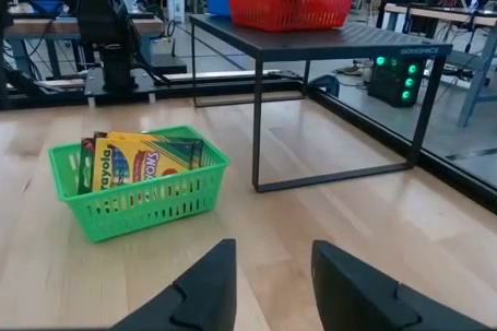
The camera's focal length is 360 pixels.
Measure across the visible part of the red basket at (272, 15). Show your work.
Real size ≈ 14.9 cm
Edge pixels: (231, 15), (345, 15)
Size in pixels = 345 − 231 = 114 px
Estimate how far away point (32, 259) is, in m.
0.301
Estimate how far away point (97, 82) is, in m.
0.669
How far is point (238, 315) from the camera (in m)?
0.259
